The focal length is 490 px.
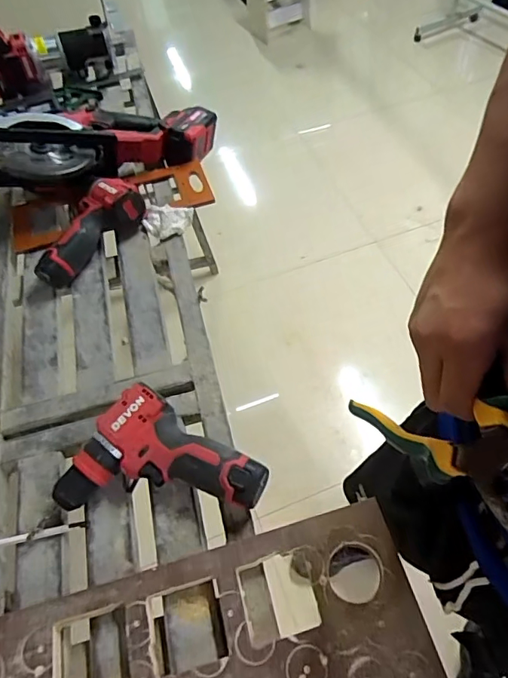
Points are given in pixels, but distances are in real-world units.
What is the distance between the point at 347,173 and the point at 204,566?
1800 millimetres

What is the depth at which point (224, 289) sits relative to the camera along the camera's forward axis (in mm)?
1739

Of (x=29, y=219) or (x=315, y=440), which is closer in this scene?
(x=29, y=219)

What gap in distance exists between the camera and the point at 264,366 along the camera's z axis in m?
1.596

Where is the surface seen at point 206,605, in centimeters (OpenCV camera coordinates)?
(-4.5, 25.4, 47.8)

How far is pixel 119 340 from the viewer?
5.513 ft

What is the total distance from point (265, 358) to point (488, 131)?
1.300 meters

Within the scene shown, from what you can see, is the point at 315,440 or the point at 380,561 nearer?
the point at 380,561

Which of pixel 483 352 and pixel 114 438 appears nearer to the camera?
pixel 483 352

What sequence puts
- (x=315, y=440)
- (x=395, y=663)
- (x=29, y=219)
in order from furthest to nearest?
1. (x=315, y=440)
2. (x=29, y=219)
3. (x=395, y=663)

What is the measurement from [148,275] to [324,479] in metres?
0.898

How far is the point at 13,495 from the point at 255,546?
0.290 meters

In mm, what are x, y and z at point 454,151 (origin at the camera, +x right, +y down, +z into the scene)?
(847, -789, 1981)

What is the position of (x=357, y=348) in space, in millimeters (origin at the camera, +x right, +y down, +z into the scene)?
(348, 26, 1605)

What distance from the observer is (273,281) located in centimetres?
176.1

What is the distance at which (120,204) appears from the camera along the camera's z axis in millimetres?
719

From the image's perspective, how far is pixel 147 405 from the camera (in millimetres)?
542

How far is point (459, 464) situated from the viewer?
298 millimetres

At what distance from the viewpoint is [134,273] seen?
28.33 inches

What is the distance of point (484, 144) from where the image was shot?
1.091ft

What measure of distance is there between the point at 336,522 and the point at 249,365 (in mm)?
1118

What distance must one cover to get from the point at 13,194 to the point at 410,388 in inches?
47.11

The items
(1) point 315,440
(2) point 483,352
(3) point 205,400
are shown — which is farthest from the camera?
(1) point 315,440
